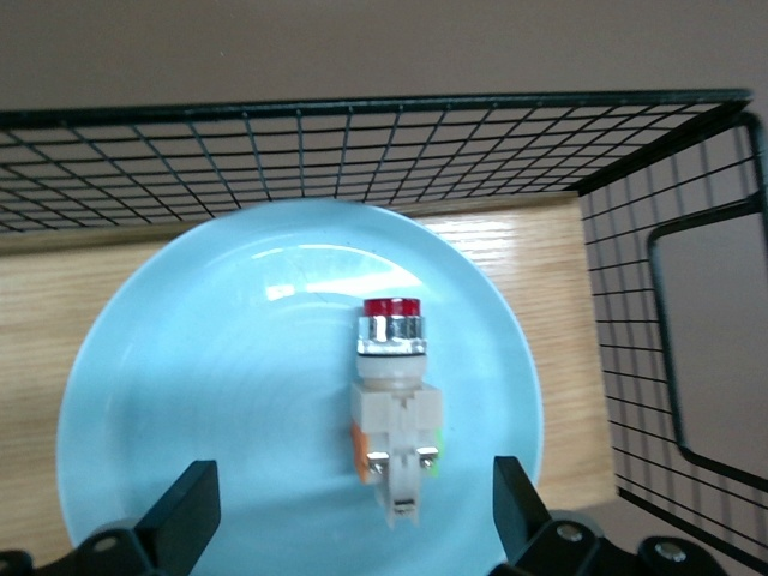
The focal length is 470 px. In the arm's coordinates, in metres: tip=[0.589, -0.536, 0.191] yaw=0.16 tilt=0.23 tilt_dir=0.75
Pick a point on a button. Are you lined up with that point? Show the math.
Button: at (393, 407)
Spot straight below the gripper: (345, 432)
Gap right in the image ≈ 0.017 m
Gap up in the image ≈ 0.017 m
Image right, in the arm's axes = (cos(yaw), sin(yaw)) = (cos(0.16), sin(0.16)) = (0.987, 0.159)
Image up, in the arm's axes = (-sin(yaw), cos(yaw)) = (-0.159, 0.987)
Move = gap right * image right + gap up * image up = 0.017 * (0.987, 0.159) + 0.017 * (-0.159, 0.987) = (0.014, 0.019) m
Goal = tip + move = (0.589, -0.536) + (0.014, 0.019) = (0.603, -0.517) m
Distance to move = sqrt(0.014^2 + 0.019^2) = 0.024 m
Lined up (within 0.02 m)? 0.024 >= 0.02, so no
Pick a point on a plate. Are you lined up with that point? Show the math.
Plate: at (216, 383)
Spot straight below the gripper: (345, 432)
Gap right in the image ≈ -0.057 m
Gap up in the image ≈ 0.024 m
Image right, in the arm's axes = (cos(yaw), sin(yaw)) = (cos(0.16), sin(0.16)) = (0.987, 0.159)
Image up, in the arm's axes = (-sin(yaw), cos(yaw)) = (-0.159, 0.987)
Move = gap right * image right + gap up * image up = -0.057 * (0.987, 0.159) + 0.024 * (-0.159, 0.987) = (-0.060, 0.015) m
Goal = tip + move = (0.589, -0.536) + (-0.060, 0.015) = (0.529, -0.521) m
Distance to move = sqrt((-0.060)^2 + 0.015^2) = 0.062 m
Lined up (within 0.02 m)? 0.062 >= 0.02, so no
